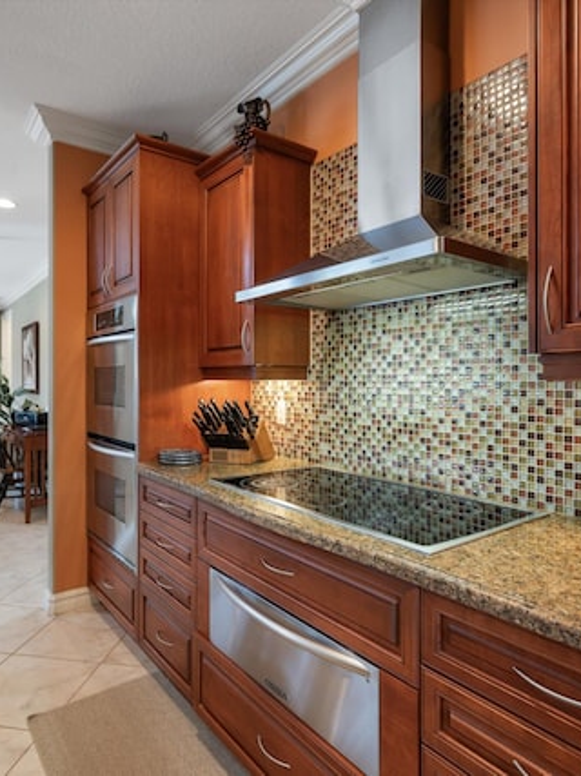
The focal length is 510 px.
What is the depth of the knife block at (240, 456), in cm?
239.6
